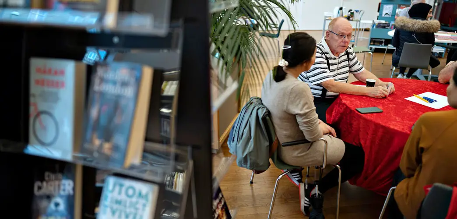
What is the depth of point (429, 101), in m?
2.064
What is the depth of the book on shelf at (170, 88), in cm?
69.7
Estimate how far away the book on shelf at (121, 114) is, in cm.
62.8
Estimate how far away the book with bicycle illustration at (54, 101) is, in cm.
67.8
